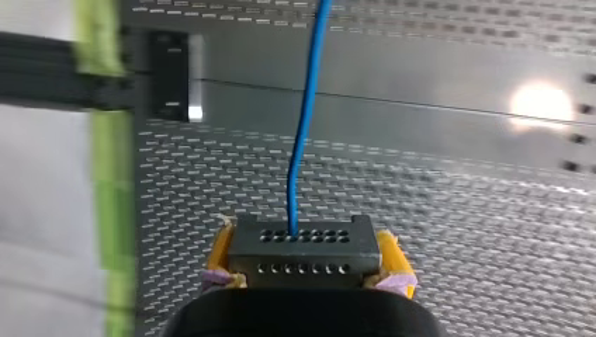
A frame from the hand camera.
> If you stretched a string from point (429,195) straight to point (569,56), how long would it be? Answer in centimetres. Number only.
19.5
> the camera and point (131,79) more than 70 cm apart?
No
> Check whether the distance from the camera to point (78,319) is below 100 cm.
Yes
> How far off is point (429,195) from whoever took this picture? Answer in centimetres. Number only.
47.9
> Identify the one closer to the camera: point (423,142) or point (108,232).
point (423,142)
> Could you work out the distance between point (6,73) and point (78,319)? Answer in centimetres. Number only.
34.4
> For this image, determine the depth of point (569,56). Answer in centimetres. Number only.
42.2
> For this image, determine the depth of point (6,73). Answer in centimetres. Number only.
52.3
